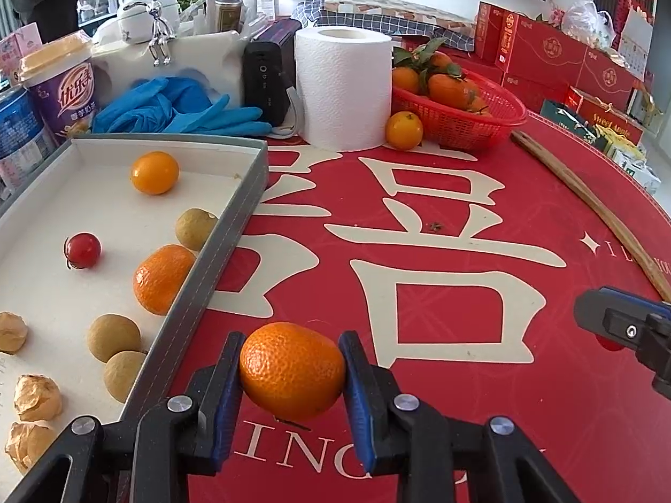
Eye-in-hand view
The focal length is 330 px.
Of the paper roll at 342,63 and the orange at 292,367, the smaller one in real life is the orange.
If the orange at 292,367 were picked up and set down at the mandarin at 155,172, it would have traveled across the image to the left.
To reach the mandarin at 155,172, the paper roll at 342,63 would have to move horizontally in the image, toward the left.
toward the orange at 292,367, the camera-relative depth direction for the paper roll at 342,63: closer
Distance to the camera of the orange at 292,367, compared with the mandarin at 155,172: closer.
The answer for where the paper roll at 342,63 is vertically in the image relative to the orange at 292,367 is up.
Looking at the image, the orange at 292,367 is positioned relative to the mandarin at 155,172 in this vertical direction: down.
